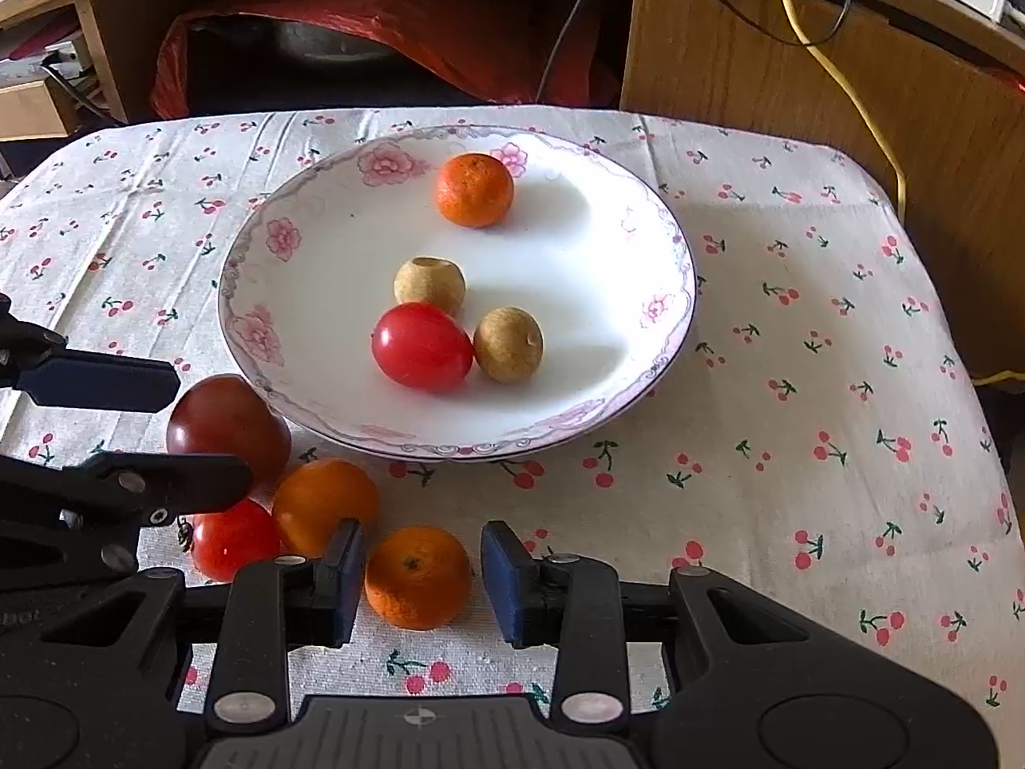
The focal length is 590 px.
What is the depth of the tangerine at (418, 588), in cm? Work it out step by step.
True size ≈ 3.0 cm
Opposite edges: (418, 525), (418, 631)
Apparent size = 631 − 525 = 106 px
Depth = focal length × true size / apparent size = 590 × 3.0 / 106 = 16.7 cm
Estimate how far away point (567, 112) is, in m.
0.298
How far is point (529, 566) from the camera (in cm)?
10.0
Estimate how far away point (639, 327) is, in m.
0.202
